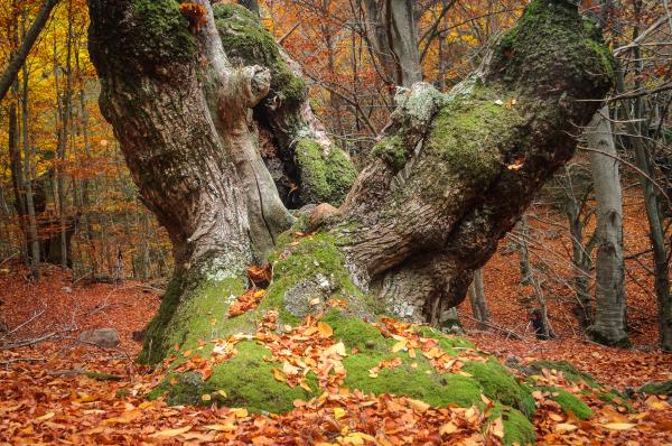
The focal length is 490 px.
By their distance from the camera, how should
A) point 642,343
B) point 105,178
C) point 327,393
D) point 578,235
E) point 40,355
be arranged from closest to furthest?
point 327,393 < point 40,355 < point 642,343 < point 578,235 < point 105,178

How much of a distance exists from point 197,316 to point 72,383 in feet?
3.49

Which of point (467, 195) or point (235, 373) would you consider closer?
point (235, 373)

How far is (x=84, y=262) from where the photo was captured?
70.1ft

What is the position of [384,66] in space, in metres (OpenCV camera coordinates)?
(0.96, -3.08, 9.74)

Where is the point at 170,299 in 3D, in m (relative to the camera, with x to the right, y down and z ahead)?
(-1.72, 0.80, 5.13)

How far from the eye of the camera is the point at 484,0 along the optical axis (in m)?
13.7

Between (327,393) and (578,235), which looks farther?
(578,235)

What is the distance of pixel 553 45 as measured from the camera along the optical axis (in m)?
4.52

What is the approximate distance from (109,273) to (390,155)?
55.2 feet

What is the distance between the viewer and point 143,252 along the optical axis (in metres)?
21.0

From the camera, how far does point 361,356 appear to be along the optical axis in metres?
3.42

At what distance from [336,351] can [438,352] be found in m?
0.76

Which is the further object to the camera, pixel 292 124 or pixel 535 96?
pixel 292 124

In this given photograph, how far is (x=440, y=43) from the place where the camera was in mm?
11258

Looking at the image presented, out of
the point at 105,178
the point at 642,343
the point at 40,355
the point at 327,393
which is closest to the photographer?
the point at 327,393

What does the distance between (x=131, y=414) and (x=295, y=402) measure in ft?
2.96

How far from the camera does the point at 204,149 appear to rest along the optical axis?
4.73 meters

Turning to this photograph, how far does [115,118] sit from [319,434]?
346 cm

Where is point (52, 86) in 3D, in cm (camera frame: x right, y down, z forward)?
(-950, -455, 1652)

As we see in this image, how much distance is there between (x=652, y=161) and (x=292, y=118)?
617 cm

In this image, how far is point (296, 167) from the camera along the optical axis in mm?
6652

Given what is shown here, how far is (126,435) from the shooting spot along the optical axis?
7.64 feet
